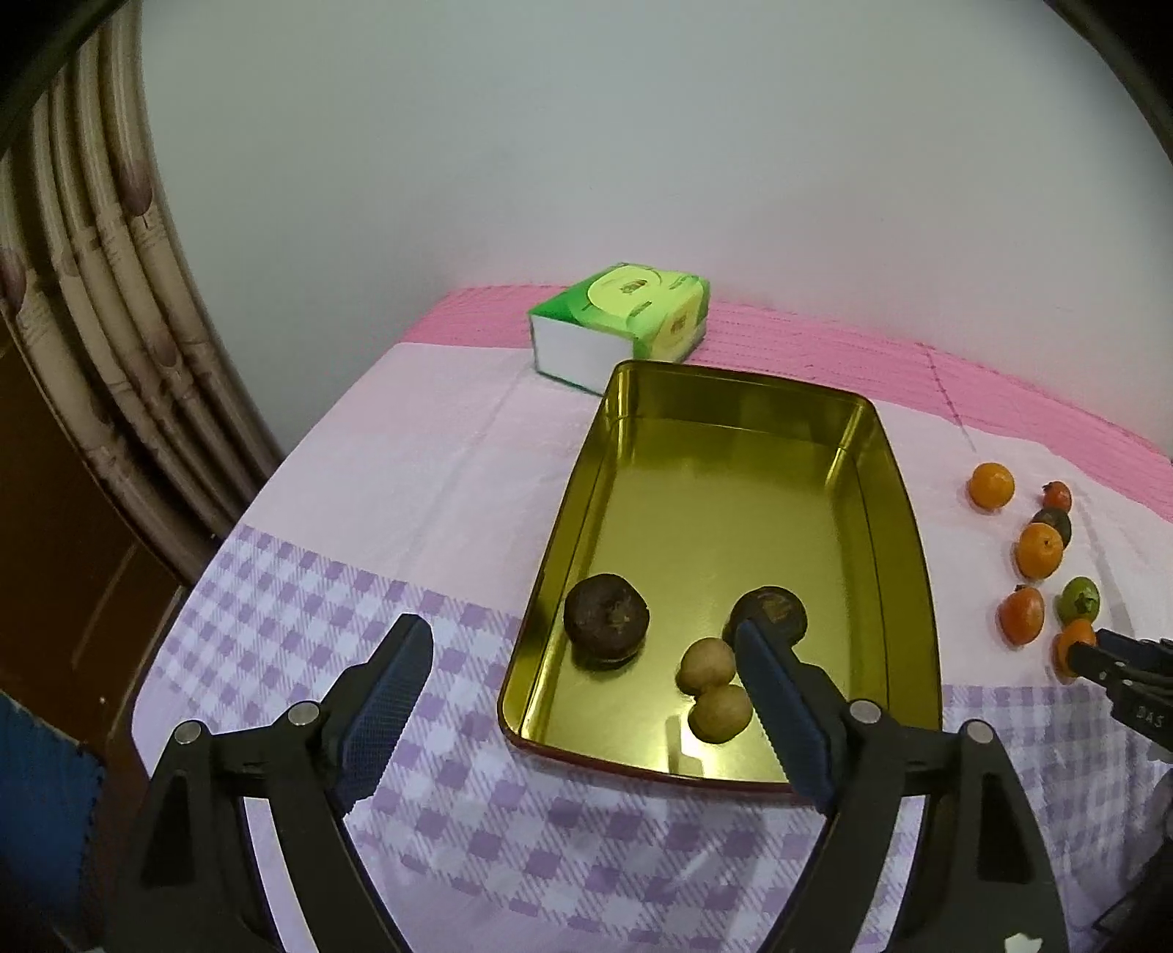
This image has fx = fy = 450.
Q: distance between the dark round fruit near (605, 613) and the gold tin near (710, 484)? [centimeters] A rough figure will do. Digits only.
12

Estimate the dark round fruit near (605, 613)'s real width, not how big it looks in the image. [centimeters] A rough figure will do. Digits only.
4

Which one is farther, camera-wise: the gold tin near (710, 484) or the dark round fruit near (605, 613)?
gold tin

